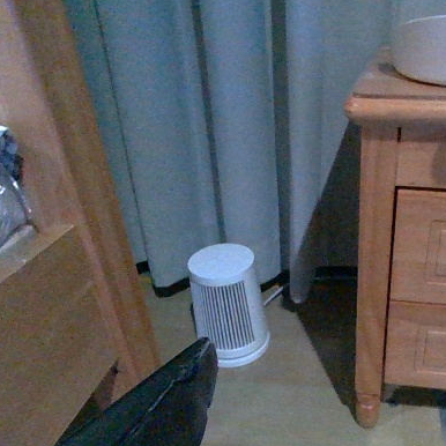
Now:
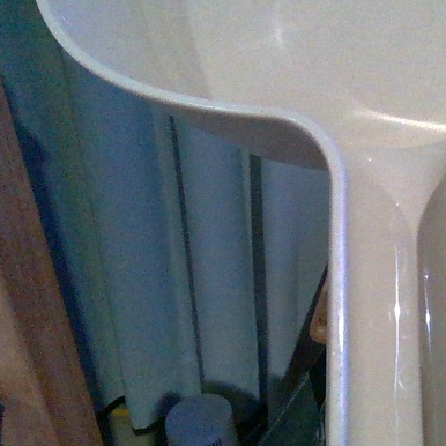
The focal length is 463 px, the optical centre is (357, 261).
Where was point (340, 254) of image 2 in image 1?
moved
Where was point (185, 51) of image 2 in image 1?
out of view
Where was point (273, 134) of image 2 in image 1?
moved
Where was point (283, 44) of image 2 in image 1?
out of view
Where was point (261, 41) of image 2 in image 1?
out of view
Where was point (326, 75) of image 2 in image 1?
out of view
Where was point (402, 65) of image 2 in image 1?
out of view
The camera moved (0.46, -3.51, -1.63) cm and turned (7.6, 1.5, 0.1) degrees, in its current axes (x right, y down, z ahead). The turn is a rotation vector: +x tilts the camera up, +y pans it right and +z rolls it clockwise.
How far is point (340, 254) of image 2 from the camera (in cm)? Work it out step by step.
In image 1: it moved, so can't triangulate
Estimated depth: about 8.4 cm
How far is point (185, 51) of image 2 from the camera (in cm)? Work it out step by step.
In image 1: out of view, so can't triangulate
Estimated depth: about 17.9 cm
